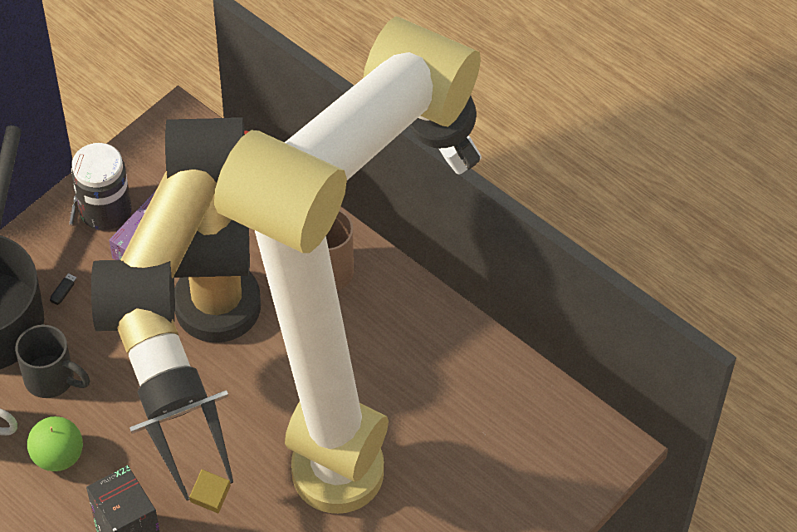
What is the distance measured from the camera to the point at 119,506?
2606 millimetres

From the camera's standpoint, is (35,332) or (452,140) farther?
(35,332)

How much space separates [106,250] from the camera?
297.6cm

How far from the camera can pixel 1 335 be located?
2799mm

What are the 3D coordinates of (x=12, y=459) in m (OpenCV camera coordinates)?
(-0.513, 0.257, 2.787)

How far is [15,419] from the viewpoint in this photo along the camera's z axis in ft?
9.035

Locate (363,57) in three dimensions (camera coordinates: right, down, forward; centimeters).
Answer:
(-7.4, -43.3, 436.7)

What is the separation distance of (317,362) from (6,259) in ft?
2.272

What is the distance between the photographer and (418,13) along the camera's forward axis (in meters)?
4.436

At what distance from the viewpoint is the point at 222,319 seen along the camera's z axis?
287.2cm

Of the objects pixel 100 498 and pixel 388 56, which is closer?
pixel 388 56

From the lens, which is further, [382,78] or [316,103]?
[316,103]

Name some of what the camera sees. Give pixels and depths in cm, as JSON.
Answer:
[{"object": "mug", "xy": [47, 362], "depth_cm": 286.6}, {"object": "block", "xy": [210, 491], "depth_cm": 261.1}]

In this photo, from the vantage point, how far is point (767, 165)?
166.24 inches

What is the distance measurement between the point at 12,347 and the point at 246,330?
12.50 inches

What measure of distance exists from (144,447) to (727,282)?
5.291 ft

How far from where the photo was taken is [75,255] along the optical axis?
2.971m

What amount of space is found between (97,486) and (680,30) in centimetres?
218.5
